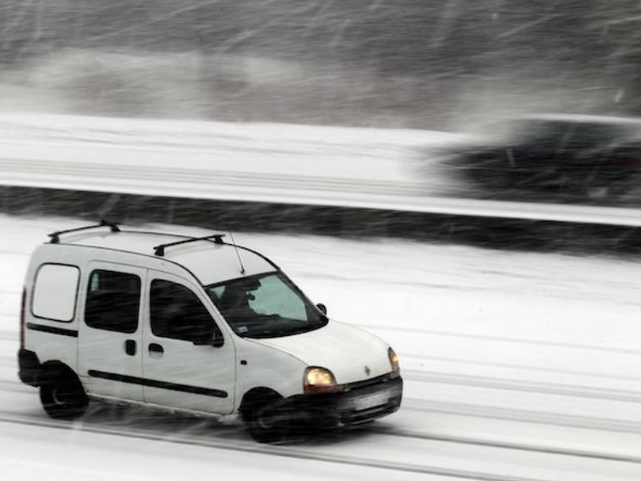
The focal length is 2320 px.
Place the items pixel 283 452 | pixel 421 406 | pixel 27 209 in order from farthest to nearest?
pixel 27 209
pixel 421 406
pixel 283 452

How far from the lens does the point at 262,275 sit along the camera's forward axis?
60.4 ft

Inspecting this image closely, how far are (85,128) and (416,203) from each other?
3701 centimetres

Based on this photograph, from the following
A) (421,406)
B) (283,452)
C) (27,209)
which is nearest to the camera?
(283,452)

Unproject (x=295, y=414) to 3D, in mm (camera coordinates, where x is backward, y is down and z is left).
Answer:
(-16609, 1244, 182)

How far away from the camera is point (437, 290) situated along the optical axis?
2854 cm

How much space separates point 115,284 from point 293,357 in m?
2.10

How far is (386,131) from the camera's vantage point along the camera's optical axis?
244 ft

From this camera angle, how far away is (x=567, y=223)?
3018 centimetres

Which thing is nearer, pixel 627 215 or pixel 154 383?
pixel 154 383

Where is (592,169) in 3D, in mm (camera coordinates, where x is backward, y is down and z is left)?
(-39362, -1211, -4614)

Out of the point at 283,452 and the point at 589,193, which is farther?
the point at 589,193

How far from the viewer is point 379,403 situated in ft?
56.0

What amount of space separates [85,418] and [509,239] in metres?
13.0

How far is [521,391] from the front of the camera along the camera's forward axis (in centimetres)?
2069

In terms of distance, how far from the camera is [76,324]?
1815 cm

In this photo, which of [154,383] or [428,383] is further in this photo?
[428,383]

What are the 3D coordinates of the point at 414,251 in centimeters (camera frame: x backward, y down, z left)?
(-3126, 15, -127)

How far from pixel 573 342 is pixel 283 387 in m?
8.23

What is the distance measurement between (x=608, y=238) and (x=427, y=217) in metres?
2.75

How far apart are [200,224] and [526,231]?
5.10 meters

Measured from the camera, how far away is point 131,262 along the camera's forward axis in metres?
17.9

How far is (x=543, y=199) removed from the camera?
40.8 m
